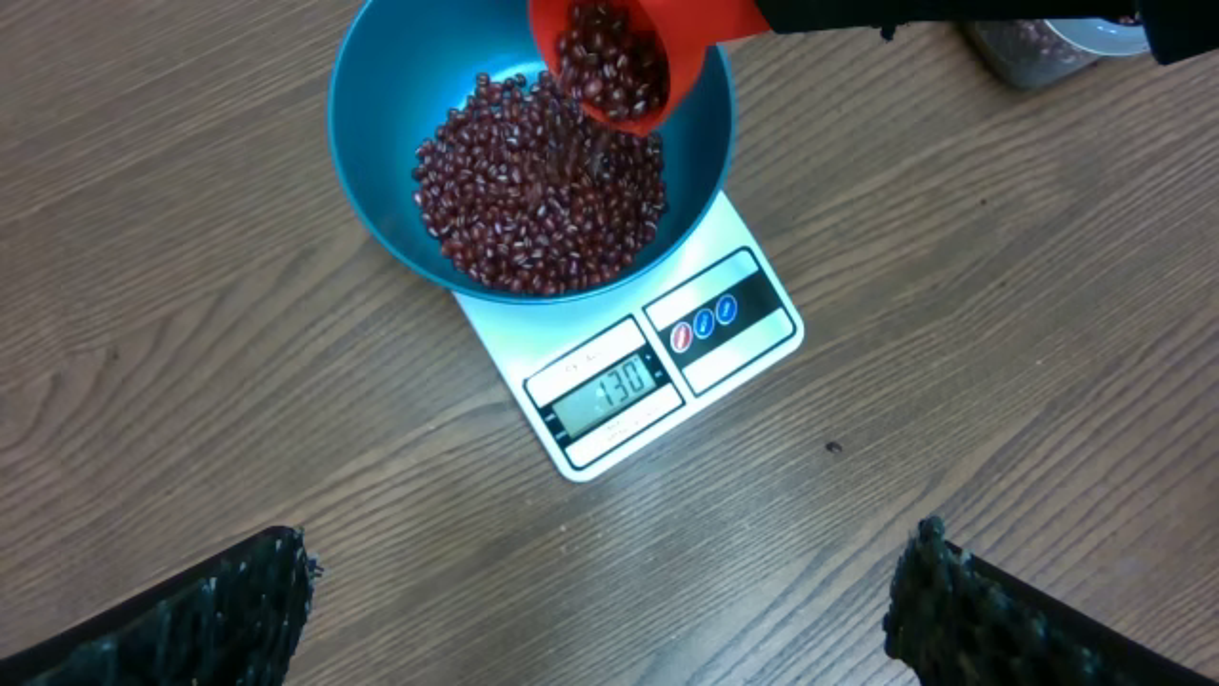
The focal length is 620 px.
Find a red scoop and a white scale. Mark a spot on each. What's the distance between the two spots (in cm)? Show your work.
Red scoop: at (688, 29), depth ≈ 18.4 cm
White scale: at (619, 361), depth ≈ 32.2 cm
Offset in the image plane ≈ 10.4 cm
Depth offset = 32.2 − 18.4 = 13.8 cm
Total distance = √(offset in the image plane² + depth offset²) = √(10.4² + 13.8²) = 17.3 cm
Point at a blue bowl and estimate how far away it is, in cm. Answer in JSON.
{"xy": [416, 48], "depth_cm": 28.7}
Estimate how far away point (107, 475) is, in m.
0.32
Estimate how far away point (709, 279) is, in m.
0.33
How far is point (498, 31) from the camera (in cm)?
30.8
